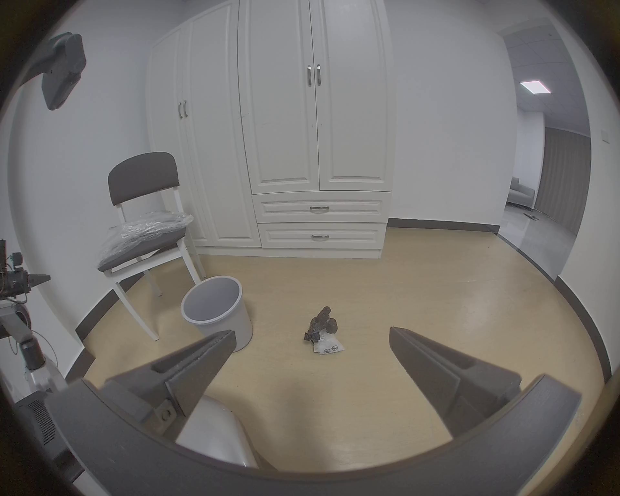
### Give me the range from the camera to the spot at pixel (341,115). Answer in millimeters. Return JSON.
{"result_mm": 672}

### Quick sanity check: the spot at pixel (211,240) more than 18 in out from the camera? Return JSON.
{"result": true}

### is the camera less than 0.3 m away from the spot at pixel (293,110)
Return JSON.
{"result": false}

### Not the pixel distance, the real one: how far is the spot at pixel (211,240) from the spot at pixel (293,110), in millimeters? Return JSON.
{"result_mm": 1015}

